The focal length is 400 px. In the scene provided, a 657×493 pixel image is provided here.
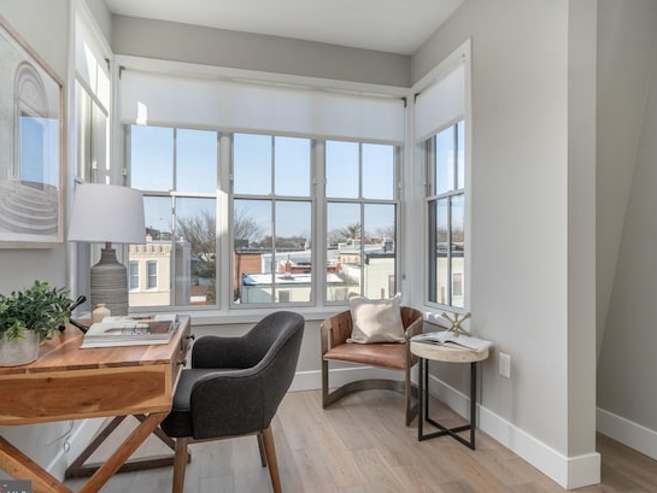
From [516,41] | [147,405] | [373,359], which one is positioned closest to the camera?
[147,405]

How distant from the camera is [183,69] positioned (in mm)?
3105

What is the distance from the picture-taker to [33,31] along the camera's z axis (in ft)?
5.81

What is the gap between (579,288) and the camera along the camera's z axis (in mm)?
1986

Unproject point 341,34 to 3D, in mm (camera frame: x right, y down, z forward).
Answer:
(109, -1710, 3224)

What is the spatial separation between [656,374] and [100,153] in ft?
12.4

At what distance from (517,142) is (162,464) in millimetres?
2704

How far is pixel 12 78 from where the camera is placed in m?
1.54

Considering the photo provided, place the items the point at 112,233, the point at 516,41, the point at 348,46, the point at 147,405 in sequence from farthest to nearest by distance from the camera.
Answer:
the point at 348,46
the point at 516,41
the point at 112,233
the point at 147,405

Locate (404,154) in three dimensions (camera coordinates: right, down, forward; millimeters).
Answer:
(696, -835, 3629)

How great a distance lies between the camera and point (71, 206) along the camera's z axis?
84.5 inches

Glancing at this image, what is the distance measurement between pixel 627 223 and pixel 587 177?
71 centimetres

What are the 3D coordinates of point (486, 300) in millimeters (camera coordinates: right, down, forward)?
(1037, 357, 2592)

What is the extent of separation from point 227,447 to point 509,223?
85.2 inches

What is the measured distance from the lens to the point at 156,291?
3.17 m

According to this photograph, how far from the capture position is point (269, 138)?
133 inches

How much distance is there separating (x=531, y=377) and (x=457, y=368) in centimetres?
72

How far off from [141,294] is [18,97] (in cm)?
185

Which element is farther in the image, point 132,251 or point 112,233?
point 132,251

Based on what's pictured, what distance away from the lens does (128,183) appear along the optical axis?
310 cm

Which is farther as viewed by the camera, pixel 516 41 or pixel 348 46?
pixel 348 46

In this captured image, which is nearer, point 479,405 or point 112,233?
point 112,233

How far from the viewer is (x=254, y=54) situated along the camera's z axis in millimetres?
3234
